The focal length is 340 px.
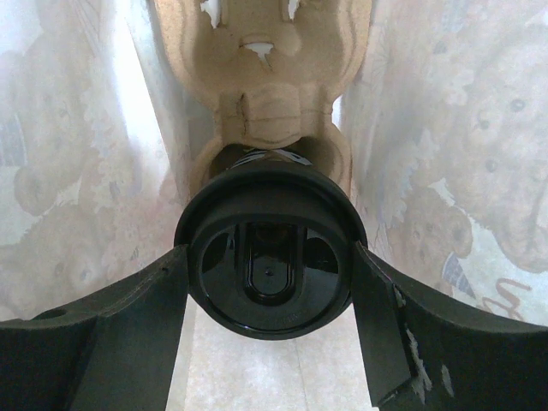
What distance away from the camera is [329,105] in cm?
19.8

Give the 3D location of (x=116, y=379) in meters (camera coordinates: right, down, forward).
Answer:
(-0.037, 0.040, 0.078)

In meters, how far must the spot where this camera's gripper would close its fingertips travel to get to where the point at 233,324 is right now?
0.041

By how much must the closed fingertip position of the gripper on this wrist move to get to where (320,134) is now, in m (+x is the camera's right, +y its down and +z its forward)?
(0.029, -0.064, 0.054)

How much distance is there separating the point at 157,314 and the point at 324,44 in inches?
6.43

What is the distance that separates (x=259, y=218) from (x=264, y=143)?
8.3 cm

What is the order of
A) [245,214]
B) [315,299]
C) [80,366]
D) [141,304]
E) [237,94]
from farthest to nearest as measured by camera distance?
1. [237,94]
2. [315,299]
3. [245,214]
4. [141,304]
5. [80,366]

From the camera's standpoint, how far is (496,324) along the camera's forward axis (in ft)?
0.215

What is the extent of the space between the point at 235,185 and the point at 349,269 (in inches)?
2.33

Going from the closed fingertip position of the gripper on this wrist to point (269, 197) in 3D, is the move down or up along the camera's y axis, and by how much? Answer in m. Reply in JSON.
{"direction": "up", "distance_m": 0.024}

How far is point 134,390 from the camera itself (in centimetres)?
8.9

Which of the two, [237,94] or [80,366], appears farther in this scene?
[237,94]

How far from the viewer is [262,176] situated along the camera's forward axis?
0.445ft

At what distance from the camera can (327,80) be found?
19.4cm

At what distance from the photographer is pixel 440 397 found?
0.070m

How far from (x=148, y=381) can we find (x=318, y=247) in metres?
0.076

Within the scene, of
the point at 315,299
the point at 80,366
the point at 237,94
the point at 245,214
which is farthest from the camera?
the point at 237,94

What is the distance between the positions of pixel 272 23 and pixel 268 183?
0.341 ft

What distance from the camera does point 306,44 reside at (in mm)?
188

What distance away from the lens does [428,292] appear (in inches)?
3.65

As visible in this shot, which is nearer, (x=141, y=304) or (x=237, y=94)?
(x=141, y=304)

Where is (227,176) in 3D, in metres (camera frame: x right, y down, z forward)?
(-0.019, -0.013, 0.137)

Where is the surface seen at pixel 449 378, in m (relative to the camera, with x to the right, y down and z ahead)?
(0.034, 0.033, 0.065)

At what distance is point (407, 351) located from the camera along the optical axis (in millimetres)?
86

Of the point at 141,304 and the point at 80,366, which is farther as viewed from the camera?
the point at 141,304

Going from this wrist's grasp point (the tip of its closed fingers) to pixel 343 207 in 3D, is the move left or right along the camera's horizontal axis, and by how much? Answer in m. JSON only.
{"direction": "right", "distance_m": 0.030}

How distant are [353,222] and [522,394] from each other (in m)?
0.094
